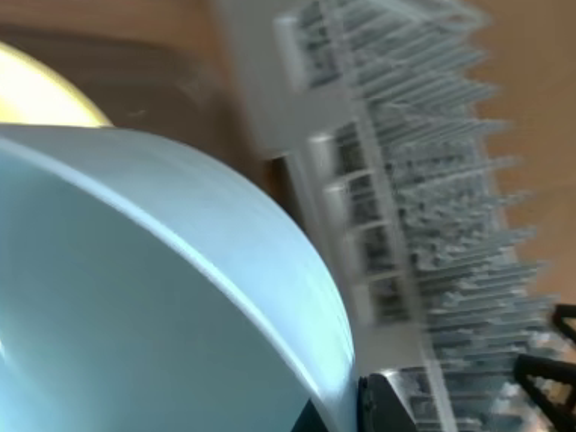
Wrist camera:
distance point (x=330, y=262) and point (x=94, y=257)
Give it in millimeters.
267 mm
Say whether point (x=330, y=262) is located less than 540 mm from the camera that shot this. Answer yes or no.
yes
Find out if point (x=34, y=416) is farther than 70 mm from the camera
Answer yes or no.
yes
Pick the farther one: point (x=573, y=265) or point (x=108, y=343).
point (x=573, y=265)
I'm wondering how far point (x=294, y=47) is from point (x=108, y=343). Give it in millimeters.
295 mm
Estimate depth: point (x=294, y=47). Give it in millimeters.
380 mm
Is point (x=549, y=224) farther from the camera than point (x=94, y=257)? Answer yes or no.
yes
